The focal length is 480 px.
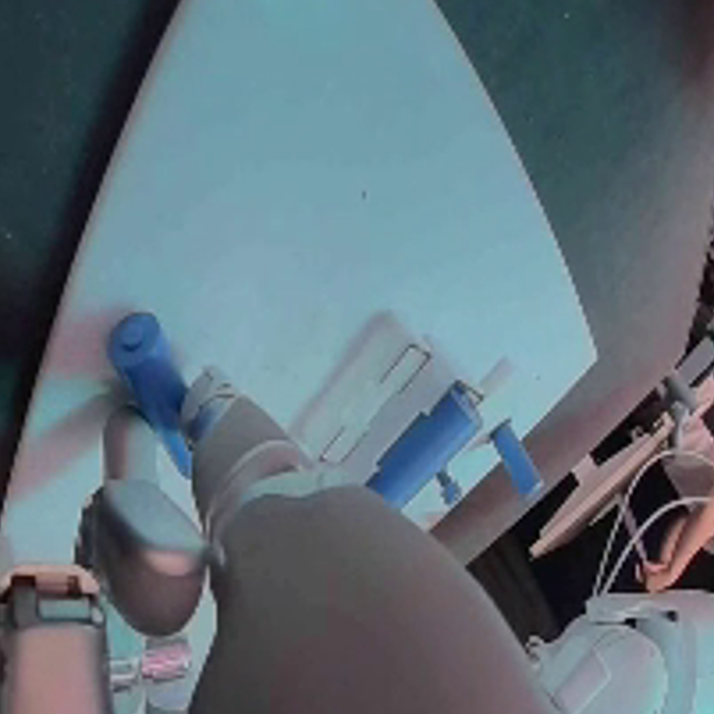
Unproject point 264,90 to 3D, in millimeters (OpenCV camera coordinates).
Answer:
(-17, -48, 102)

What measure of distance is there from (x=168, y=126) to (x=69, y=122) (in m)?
0.020

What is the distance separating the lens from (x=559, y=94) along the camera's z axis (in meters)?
0.164

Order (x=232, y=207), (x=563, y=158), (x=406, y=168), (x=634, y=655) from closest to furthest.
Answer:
(x=232, y=207), (x=406, y=168), (x=563, y=158), (x=634, y=655)

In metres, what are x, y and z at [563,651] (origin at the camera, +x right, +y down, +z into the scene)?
(0.188, 0.186, 0.365)

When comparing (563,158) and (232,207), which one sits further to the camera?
(563,158)

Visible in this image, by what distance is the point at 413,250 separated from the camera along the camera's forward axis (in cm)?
16.5

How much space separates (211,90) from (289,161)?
0.086 feet

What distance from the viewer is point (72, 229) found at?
0.306 feet

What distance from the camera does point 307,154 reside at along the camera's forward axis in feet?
0.387

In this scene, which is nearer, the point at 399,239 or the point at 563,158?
the point at 399,239

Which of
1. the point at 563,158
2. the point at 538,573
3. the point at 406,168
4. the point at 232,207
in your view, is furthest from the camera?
the point at 538,573

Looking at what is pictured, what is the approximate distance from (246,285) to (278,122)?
0.038m

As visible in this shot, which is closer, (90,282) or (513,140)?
(90,282)

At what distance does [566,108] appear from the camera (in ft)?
0.563

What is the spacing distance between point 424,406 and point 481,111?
9.7 centimetres

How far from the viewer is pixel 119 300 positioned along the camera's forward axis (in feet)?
0.350

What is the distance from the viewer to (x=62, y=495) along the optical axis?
5.01 inches

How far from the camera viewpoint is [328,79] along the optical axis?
0.110 meters

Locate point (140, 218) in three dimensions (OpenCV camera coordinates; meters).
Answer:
(-0.046, -0.027, 0.099)

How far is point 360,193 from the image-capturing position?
136mm

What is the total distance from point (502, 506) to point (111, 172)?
58.0cm

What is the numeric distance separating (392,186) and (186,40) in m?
0.071
